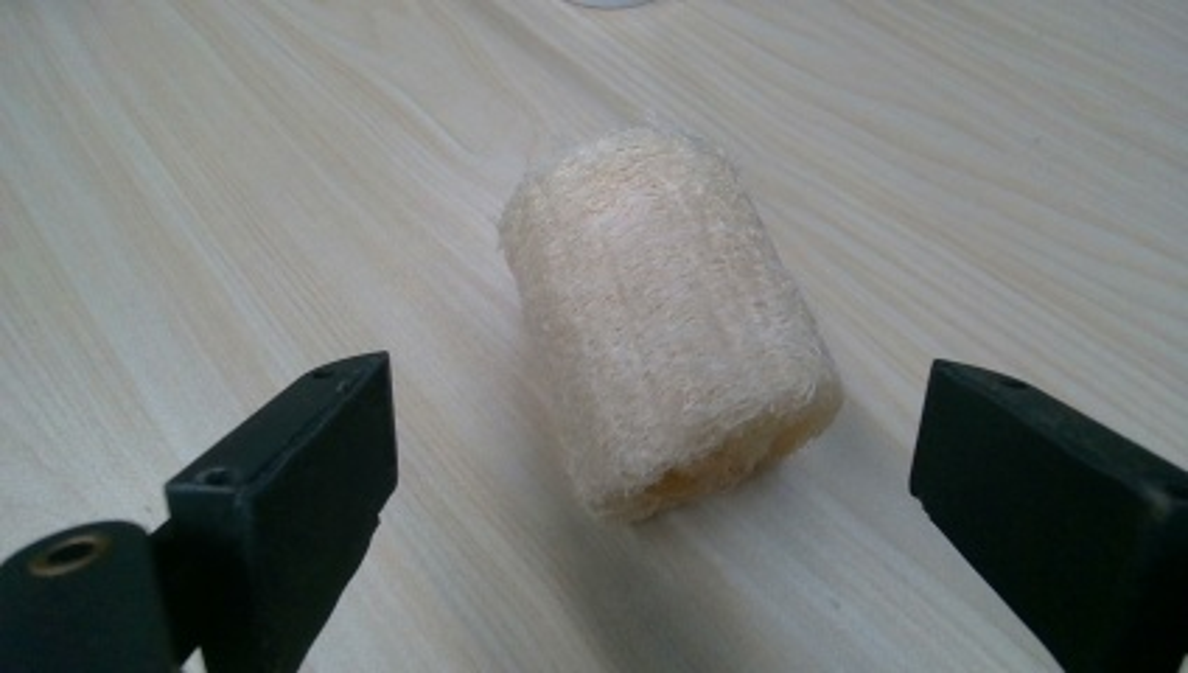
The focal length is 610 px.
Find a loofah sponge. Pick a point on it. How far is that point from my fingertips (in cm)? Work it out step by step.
Where the fingertips would meet: pixel (641, 371), depth ≈ 11.2 cm
Loofah sponge: pixel (673, 337), depth ≈ 11.2 cm
Ahead = object depth - fingertip depth = 11.2 - 11.2 = 0.0 cm
Right of the fingertips ≈ 0.6 cm
Down from the fingertips ≈ -0.6 cm
Distance = sqrt(ahead^2 + right^2 + down^2) = sqrt(0.0^2 + 0.6^2 + (-0.6)^2) = 0.8 cm
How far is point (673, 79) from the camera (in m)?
0.238
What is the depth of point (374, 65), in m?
0.237
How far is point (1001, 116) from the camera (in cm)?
23.5
